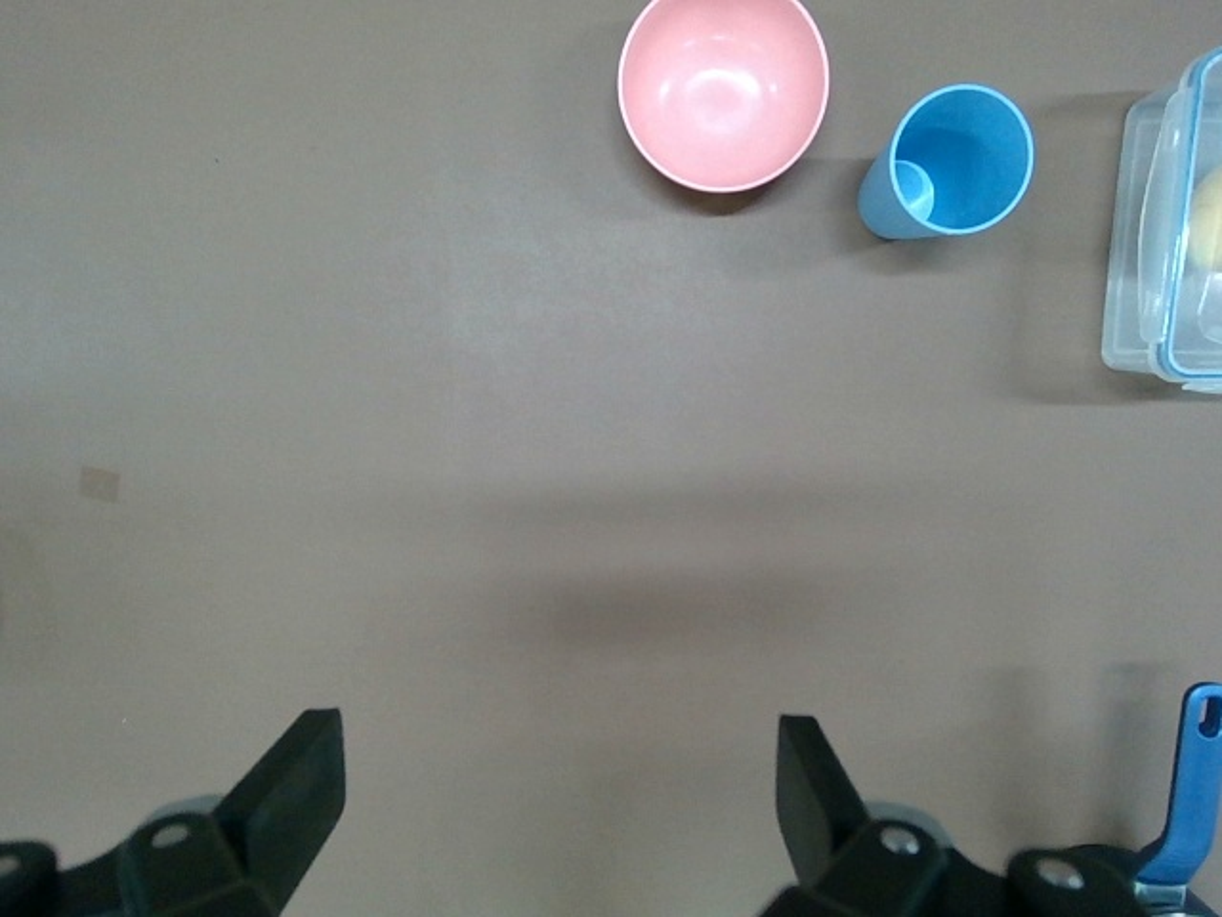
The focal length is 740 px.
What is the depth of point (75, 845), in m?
0.604
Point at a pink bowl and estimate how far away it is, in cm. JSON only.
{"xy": [722, 77], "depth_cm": 50.4}
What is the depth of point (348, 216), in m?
0.537
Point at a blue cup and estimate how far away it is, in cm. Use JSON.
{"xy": [951, 172], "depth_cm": 49.7}
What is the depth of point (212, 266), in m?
0.543
